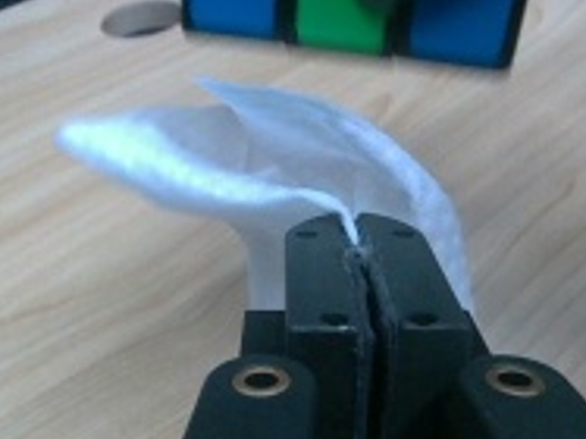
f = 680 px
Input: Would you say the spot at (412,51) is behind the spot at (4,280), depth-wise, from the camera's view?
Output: No
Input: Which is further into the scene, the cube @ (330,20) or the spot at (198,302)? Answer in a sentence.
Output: The spot at (198,302) is the more distant one.
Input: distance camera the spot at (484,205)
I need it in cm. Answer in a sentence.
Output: It's 25.1 cm away.
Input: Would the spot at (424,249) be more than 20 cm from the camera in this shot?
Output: No
